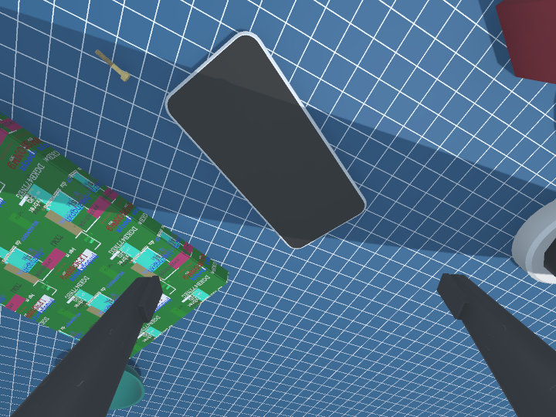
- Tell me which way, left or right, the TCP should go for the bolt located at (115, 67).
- Left, as far as I can tell.
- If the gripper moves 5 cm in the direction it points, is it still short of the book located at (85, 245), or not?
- yes
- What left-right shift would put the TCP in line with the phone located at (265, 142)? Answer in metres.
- 0.016 m to the left, roughly.
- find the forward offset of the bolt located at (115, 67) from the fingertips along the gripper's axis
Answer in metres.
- Around 0.117 m forward.
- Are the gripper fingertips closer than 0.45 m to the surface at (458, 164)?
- yes
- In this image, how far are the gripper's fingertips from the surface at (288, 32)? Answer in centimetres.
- I estimate 15.1 cm.
